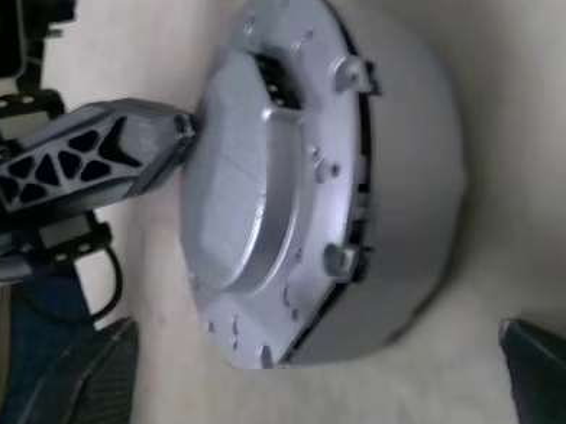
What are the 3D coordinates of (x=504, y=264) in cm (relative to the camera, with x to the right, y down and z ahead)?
(4.2, 1.0, 10.8)

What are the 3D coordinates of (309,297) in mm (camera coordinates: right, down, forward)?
(4, 15, 98)

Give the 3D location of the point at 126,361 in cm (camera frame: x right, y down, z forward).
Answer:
(-2.5, 2.4, 8.9)

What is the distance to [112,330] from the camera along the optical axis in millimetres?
92

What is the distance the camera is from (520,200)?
0.107m

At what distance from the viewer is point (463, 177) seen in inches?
4.38

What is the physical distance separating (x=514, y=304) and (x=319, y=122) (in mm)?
49

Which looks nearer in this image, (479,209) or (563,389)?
(563,389)

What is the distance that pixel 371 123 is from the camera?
0.097 meters

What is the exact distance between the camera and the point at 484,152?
0.115 meters

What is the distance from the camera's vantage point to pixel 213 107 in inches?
5.36

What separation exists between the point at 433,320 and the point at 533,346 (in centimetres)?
3.5

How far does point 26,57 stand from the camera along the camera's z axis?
8.15 inches

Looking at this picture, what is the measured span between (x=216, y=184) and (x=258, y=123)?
0.029 meters

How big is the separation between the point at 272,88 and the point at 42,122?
10.6 centimetres

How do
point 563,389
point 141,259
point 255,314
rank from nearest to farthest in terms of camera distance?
1. point 563,389
2. point 255,314
3. point 141,259

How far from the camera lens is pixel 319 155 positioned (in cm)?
10.3

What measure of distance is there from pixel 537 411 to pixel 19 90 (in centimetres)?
19.2

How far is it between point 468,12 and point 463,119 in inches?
0.88

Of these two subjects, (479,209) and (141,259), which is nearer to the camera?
(479,209)

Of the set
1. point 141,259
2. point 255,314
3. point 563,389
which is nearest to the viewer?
point 563,389

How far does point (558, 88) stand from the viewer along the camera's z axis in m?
0.103

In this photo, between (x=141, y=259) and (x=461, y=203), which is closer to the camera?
(x=461, y=203)
